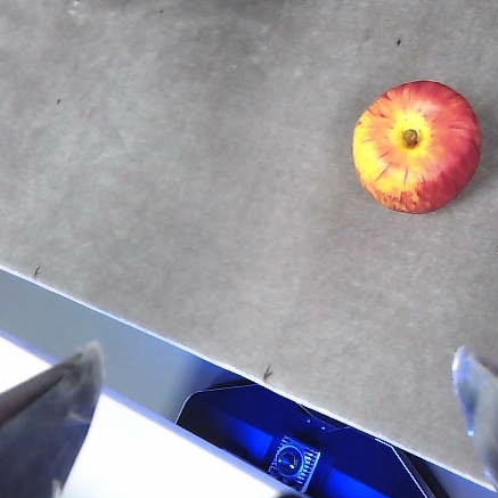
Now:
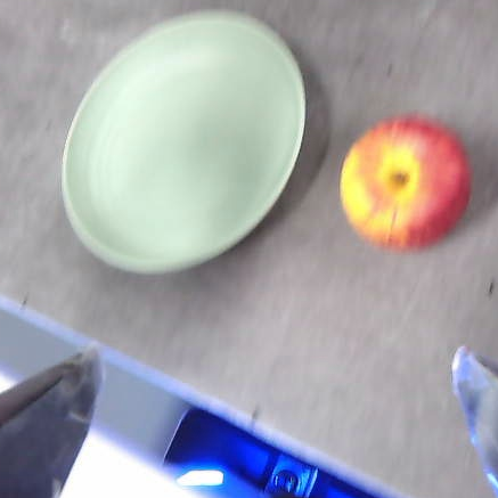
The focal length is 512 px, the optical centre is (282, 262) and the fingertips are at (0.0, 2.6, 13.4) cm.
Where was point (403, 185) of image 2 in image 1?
[414, 146]
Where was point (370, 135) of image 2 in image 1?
[382, 99]
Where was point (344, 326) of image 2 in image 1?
[354, 287]
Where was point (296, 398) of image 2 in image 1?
[307, 357]
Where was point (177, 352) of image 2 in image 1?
[189, 316]
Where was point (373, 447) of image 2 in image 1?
[383, 399]
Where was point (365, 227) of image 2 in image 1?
[376, 188]
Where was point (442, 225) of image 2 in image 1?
[452, 186]
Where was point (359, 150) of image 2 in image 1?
[371, 113]
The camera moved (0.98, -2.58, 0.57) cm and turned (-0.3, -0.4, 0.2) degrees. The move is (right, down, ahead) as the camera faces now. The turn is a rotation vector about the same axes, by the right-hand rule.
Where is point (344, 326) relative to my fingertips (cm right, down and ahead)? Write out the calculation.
Same point in image 1: (354, 287)
Lens distortion: small
With the camera's turn undone = (354, 287) rotated by (0.3, 0.4, -0.2) degrees = (358, 284)
Parallax in y = 284 - 326 = -42 px
Pixels from centre = 284 - 262 = 22 px
Depth = (focal length · move down - pixels from centre · move ahead) / parallax = (512 · (-2.58) - 22 · 0.57) / (-42) = (-1320.96 - 12.54) / (-42) = -1333.5 / (-42) = 31.8 cm
Right of the camera = (x - centre x) · depth / focal length = (344 - 282) · 31.8 / 512 = 3.9 cm
Down from the camera = (y - centre y) · depth / focal length = (326 - 262) · 31.8 / 512 = 4.0 cm
Offset = (right, down, depth) - fingertips = (3.9, 4.0, 31.8) - (0.0, 2.6, 13.4) = (3.9, 1.4, 18.4) cm
Is that point where the fingertips would close? no
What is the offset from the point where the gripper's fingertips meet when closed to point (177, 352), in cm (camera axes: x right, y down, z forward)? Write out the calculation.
Same point in image 1: (189, 316)
Lens distortion: small
With the camera's turn undone = (189, 316) rotated by (0.3, 0.4, -0.2) degrees = (193, 314)
Parallax in y = 314 - 352 = -38 px
Pixels from centre = 314 - 262 = 52 px
Depth = (focal length · move down - pixels from centre · move ahead) / parallax = (512 · (-2.58) - 52 · 0.57) / (-38) = (-1320.96 - 29.64) / (-38) = -1350.6 / (-38) = 35.5 cm
Right of the camera = (x - centre x) · depth / focal length = (177 - 282) · 35.5 / 512 = -7.3 cm
Down from the camera = (y - centre y) · depth / focal length = (352 - 262) · 35.5 / 512 = 6.2 cm
Offset = (right, down, depth) - fingertips = (-7.3, 6.2, 35.5) - (0.0, 2.6, 13.4) = (-7.3, 3.6, 22.1) cm
Is that point where the fingertips would close? no
